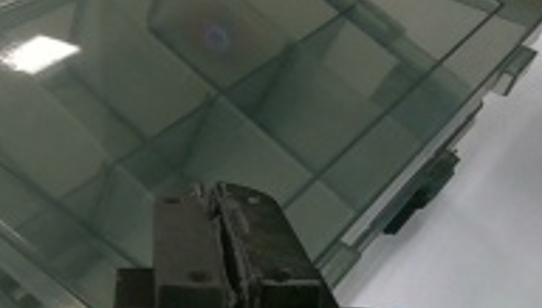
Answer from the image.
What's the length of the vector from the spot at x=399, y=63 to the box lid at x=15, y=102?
About 14.7cm.
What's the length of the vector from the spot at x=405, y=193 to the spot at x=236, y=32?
About 8.6cm.
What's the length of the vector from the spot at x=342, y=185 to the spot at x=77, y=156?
About 8.2cm.
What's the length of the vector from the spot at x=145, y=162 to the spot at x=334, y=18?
About 11.9cm.
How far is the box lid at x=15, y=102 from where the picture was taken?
About 17.3cm.
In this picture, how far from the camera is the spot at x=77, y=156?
About 17.1cm.
